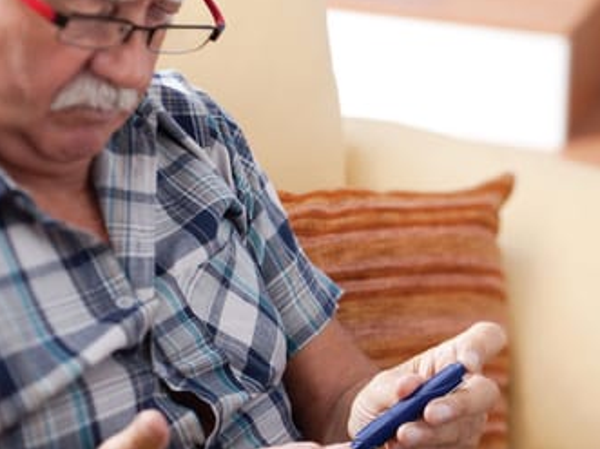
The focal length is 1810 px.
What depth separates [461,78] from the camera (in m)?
3.11

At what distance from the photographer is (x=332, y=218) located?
173cm

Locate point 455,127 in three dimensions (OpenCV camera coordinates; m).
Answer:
(0.27, -0.17, 3.16)

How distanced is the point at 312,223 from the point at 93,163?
1.19 ft

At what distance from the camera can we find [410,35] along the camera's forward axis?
3.12m

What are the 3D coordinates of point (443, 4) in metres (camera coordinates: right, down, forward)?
(0.25, -0.38, 3.15)

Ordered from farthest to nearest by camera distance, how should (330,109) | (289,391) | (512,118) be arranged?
(512,118)
(330,109)
(289,391)

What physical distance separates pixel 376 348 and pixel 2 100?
57 cm

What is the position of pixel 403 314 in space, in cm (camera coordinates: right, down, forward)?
(10, 9, 173)

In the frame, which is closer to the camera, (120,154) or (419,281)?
(120,154)

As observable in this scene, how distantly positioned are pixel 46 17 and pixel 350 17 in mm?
1968

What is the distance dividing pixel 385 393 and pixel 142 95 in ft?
1.04

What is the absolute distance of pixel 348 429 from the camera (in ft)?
4.90

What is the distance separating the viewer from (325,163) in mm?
1843

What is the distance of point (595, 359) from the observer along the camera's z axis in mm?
1786

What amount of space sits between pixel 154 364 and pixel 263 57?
1.64 feet

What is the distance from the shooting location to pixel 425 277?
1.76 m

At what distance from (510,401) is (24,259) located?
2.28ft

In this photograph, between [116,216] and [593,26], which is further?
[593,26]

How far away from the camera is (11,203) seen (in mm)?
1295

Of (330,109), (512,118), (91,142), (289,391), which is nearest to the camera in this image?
(91,142)

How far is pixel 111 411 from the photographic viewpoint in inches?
52.6

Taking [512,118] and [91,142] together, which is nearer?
[91,142]
